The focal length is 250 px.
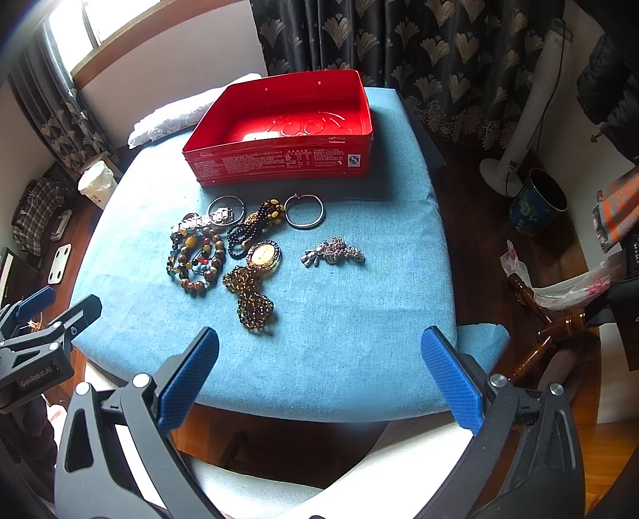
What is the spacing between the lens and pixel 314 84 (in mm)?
368

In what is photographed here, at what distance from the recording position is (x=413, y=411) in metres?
0.18

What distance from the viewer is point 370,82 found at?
2.555 ft

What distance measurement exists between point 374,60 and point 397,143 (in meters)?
0.69

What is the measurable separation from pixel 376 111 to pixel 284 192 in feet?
0.78

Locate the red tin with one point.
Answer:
(279, 159)

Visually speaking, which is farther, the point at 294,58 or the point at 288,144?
the point at 294,58

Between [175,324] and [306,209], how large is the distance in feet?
0.66

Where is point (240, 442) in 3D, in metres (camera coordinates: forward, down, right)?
(0.561, 0.541, -0.240)

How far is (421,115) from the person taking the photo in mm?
949

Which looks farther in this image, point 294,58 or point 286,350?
point 294,58

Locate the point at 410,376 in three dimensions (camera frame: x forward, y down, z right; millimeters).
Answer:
(190, 102, 80)

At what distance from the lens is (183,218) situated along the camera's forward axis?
285 mm

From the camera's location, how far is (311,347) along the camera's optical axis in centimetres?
21.1

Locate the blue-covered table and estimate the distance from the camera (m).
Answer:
[359,319], 0.220 m

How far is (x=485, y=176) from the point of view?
3.096 ft

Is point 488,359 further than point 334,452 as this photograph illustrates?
No

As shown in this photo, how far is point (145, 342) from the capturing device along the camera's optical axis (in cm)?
22.0

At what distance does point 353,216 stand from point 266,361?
179 millimetres
